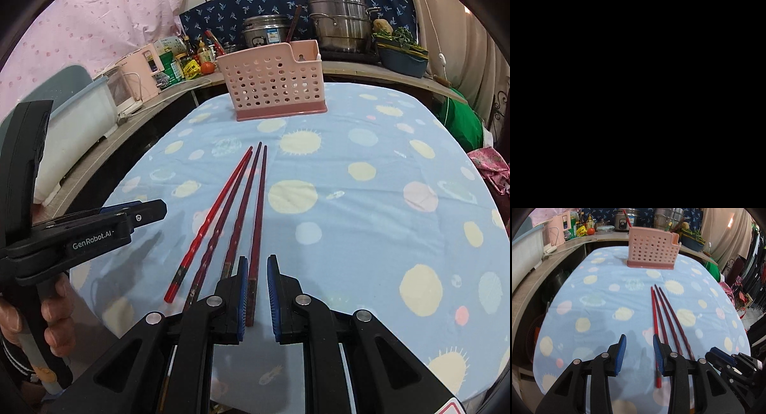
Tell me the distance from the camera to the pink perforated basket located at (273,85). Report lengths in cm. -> About 30.1 cm.
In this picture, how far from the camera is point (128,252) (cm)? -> About 21.3 cm.
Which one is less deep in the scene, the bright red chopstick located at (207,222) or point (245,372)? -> Point (245,372).
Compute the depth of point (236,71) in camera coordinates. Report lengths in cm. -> About 29.0 cm.
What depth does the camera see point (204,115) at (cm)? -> About 45.4 cm.
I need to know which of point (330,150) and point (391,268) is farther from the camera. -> Point (330,150).
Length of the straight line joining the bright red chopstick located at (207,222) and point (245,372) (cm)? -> About 15.3 cm.
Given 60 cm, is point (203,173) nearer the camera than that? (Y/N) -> Y.
